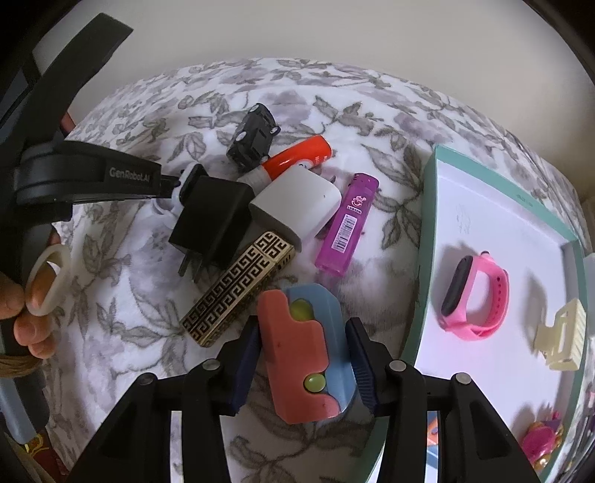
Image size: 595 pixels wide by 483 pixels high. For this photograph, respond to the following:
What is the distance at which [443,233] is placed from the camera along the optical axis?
0.14m

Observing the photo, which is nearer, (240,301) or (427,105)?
(240,301)

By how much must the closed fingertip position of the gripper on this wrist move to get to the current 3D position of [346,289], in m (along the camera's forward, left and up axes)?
(0.006, -0.026, 0.020)

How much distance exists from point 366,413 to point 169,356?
5.00 inches

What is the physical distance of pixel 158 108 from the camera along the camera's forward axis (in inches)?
9.63

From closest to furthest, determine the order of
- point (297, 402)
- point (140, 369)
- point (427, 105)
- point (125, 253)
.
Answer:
point (297, 402)
point (140, 369)
point (125, 253)
point (427, 105)

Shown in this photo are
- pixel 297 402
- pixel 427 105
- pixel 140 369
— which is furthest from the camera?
pixel 427 105

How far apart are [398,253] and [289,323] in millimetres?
87

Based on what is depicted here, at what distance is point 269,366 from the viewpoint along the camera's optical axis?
0.10 metres

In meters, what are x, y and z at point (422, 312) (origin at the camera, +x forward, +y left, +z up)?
(0.101, -0.060, -0.025)

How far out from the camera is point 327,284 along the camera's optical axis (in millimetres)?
137

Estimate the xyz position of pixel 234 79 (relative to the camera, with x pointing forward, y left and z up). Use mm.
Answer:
(253, 102, 276)

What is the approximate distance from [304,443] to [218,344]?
0.08m

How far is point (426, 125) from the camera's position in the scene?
0.19m

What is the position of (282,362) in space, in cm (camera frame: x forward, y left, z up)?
(9.8, 0.9, -4.6)

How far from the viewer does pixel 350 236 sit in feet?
0.45

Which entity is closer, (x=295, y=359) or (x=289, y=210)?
(x=295, y=359)

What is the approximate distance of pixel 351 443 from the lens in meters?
0.10

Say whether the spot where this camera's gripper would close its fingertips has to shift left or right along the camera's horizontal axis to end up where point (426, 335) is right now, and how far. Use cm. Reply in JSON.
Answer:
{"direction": "right", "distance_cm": 7.5}

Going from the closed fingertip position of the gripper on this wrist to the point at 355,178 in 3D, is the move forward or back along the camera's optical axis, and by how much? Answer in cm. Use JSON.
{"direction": "forward", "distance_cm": 2.4}

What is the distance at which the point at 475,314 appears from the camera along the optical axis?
0.12 meters

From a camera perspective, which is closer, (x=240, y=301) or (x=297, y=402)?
(x=297, y=402)

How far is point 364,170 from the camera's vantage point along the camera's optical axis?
0.17 meters

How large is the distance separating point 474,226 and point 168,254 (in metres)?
0.24

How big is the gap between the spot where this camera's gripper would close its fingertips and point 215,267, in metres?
0.07

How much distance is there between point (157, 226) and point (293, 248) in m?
0.12

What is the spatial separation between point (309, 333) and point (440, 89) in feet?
1.33
